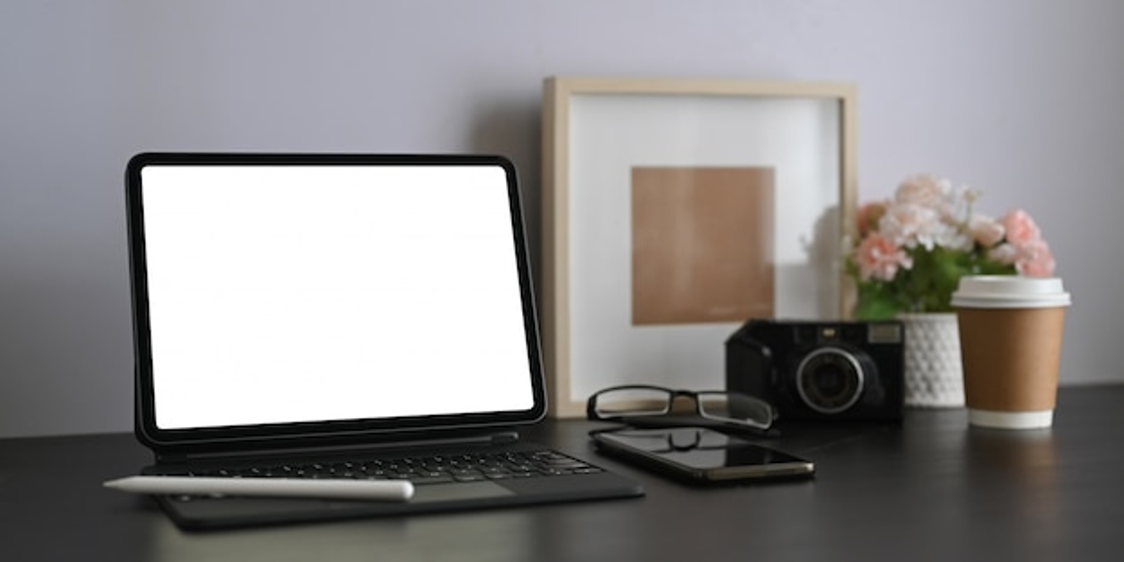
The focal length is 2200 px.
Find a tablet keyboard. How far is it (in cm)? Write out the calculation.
Location: (417, 467)
Edges: (176, 474), (597, 467)
Size in pixels = sqrt((597 - 176)^2 + (474 - 467)^2) = 421 px
Actual size ≈ 24.5 cm
Depth = focal length * actual size / size in pixels = 2200 * 24.5 / 421 = 128.0 cm
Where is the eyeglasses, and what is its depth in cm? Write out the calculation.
Location: (672, 412)
Edges: (586, 403), (776, 413)
Size in pixels = sqrt((776 - 586)^2 + (413 - 403)^2) = 190 px
Actual size ≈ 13.5 cm
Depth = focal length * actual size / size in pixels = 2200 * 13.5 / 190 = 156.3 cm
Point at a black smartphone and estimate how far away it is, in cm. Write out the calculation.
Location: (701, 455)
Edges: (593, 440), (814, 469)
Size in pixels = sqrt((814 - 593)^2 + (469 - 440)^2) = 223 px
Actual size ≈ 13.4 cm
Depth = focal length * actual size / size in pixels = 2200 * 13.4 / 223 = 132.2 cm
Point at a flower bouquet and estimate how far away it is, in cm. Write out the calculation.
Location: (936, 248)
Edges: (846, 263), (1038, 230)
Size in pixels = sqrt((1038 - 846)^2 + (263 - 230)^2) = 195 px
Actual size ≈ 14.2 cm
Depth = focal length * actual size / size in pixels = 2200 * 14.2 / 195 = 160.2 cm
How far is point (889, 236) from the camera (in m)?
1.584
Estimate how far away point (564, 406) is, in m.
1.548
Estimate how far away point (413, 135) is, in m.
1.548
